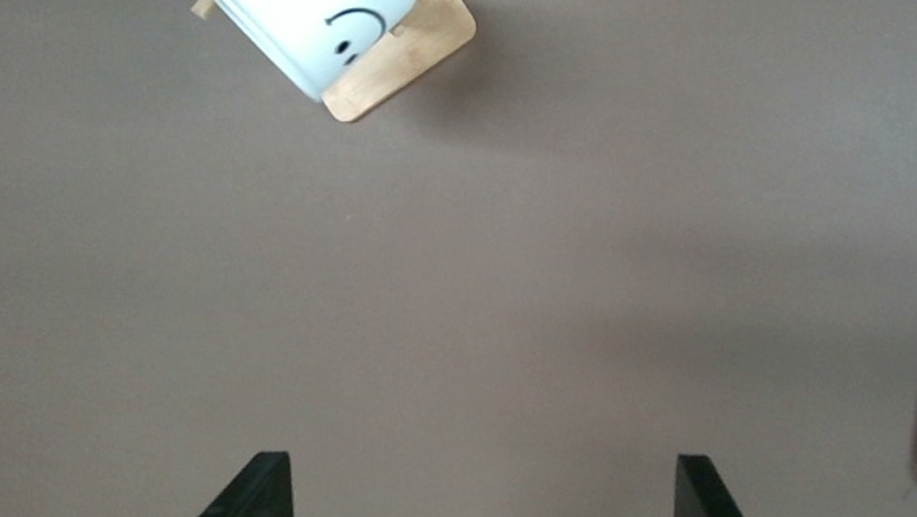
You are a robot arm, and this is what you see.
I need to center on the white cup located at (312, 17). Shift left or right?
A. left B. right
A
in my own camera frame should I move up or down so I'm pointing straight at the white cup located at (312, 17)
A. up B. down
A
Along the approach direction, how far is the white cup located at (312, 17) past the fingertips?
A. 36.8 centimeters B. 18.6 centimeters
B
